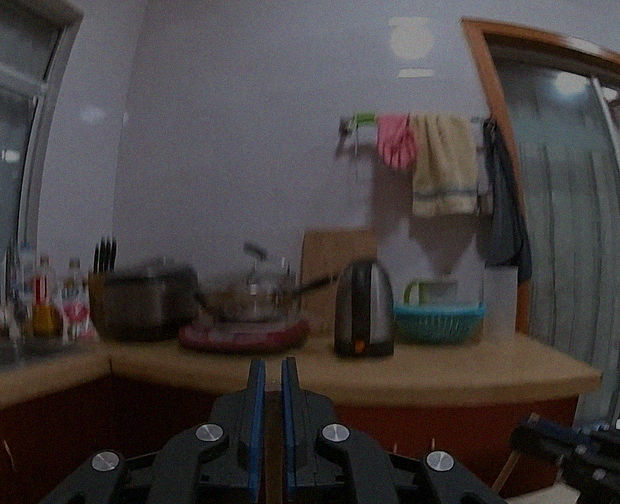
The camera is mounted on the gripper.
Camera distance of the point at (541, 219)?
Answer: The camera is 123 centimetres from the point at (541, 219).
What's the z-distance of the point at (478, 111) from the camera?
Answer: Roughly 108 centimetres from the viewpoint.
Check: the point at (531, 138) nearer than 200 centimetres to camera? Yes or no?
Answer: Yes.
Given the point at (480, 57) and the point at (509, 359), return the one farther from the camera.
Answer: I'd go with the point at (480, 57).
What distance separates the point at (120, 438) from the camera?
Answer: I'd say 67 centimetres.
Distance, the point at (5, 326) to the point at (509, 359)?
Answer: They're about 145 centimetres apart.
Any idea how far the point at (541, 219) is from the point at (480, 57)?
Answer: I'd say 73 centimetres.
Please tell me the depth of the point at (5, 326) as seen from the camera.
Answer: About 72 centimetres from the camera.
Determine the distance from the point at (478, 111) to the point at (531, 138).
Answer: I get 42 centimetres.
